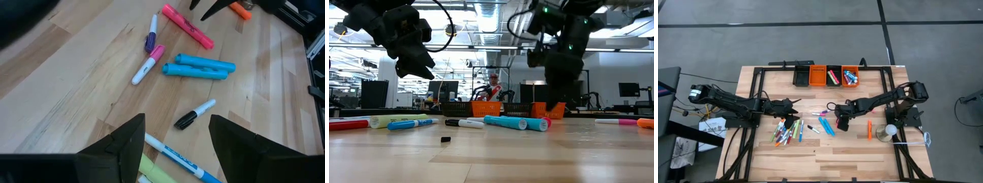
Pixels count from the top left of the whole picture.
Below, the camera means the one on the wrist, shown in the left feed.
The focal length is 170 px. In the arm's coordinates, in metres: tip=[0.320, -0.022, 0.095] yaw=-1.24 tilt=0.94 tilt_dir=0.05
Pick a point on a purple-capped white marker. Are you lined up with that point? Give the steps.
Purple-capped white marker: at (150, 41)
Going straight down, the gripper lands at: (141, 152)
Gap right in the picture ≈ -0.001 m
Gap up in the picture ≈ 0.166 m
Picture right, in the arm's axes = (cos(yaw), sin(yaw)) = (cos(-1.24), sin(-1.24)) = (0.325, -0.946)
Picture up, in the arm's axes = (-sin(yaw), cos(yaw)) = (0.946, 0.325)
Move = gap right * picture right + gap up * picture up = -0.001 * (0.325, -0.946) + 0.166 * (0.946, 0.325) = (0.157, 0.055) m
Goal = tip + move = (0.320, -0.022) + (0.157, 0.055) = (0.477, 0.033) m
Distance to move = sqrt(0.157^2 + 0.055^2) = 0.166 m
Lined up (within 0.02 m)? 0.166 >= 0.02, so no
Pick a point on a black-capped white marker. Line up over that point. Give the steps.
Black-capped white marker: at (195, 113)
Going straight down, the gripper lands at: (141, 152)
Gap right in the picture ≈ 0.072 m
Gap up in the picture ≈ 0.056 m
Picture right, in the arm's axes = (cos(yaw), sin(yaw)) = (cos(-1.24), sin(-1.24)) = (0.325, -0.946)
Picture up, in the arm's axes = (-sin(yaw), cos(yaw)) = (0.946, 0.325)
Move = gap right * picture right + gap up * picture up = 0.072 * (0.325, -0.946) + 0.056 * (0.946, 0.325) = (0.076, -0.050) m
Goal = tip + move = (0.320, -0.022) + (0.076, -0.050) = (0.396, -0.072) m
Distance to move = sqrt(0.076^2 + (-0.050)^2) = 0.091 m
Already lined up (within 0.02 m)? 0.091 >= 0.02, so no
